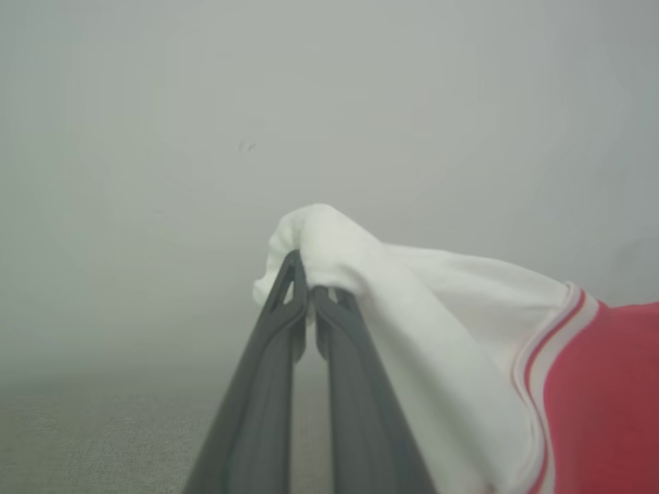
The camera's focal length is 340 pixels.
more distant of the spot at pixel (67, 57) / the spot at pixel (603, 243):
spot at pixel (603, 243)
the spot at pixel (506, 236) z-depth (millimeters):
543
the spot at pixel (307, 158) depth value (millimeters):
439
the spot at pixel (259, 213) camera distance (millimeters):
456
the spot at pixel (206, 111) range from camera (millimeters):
398
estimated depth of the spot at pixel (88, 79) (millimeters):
364
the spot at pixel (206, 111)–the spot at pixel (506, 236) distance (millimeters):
480
